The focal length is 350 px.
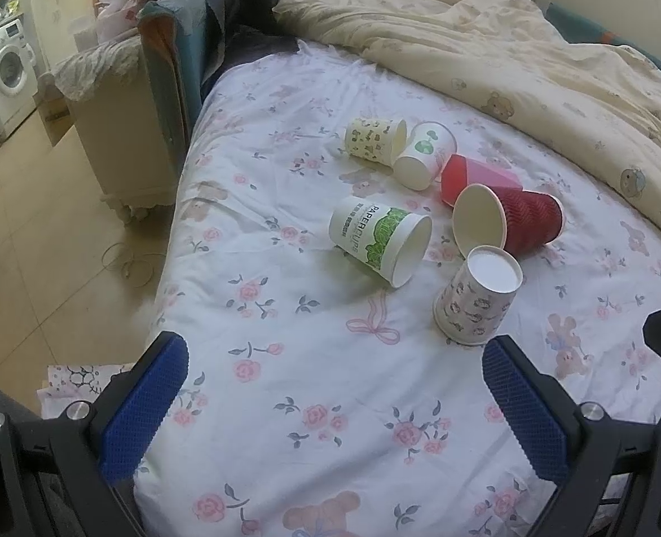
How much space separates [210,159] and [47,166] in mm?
1564

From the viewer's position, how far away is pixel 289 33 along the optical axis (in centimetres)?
90.6

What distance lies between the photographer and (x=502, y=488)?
0.647 ft

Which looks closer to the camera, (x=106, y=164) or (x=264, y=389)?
(x=264, y=389)

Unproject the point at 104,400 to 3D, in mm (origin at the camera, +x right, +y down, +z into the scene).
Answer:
(-57, 35, 70)

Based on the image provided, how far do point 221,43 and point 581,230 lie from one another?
0.693 meters

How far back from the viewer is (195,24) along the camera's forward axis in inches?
17.78

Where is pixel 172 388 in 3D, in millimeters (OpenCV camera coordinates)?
(-50, 39, 97)

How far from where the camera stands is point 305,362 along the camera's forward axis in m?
0.273

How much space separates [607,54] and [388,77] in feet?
2.331

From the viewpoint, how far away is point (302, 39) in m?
0.861

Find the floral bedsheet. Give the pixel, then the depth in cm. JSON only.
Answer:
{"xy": [333, 417], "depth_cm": 24.4}

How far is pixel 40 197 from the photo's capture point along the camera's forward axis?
112.4 cm

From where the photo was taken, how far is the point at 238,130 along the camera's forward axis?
18.67 inches

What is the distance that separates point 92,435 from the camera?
0.198ft

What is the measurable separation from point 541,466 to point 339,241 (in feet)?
0.925

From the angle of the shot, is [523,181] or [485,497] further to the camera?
[523,181]

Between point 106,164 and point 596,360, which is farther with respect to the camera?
point 106,164
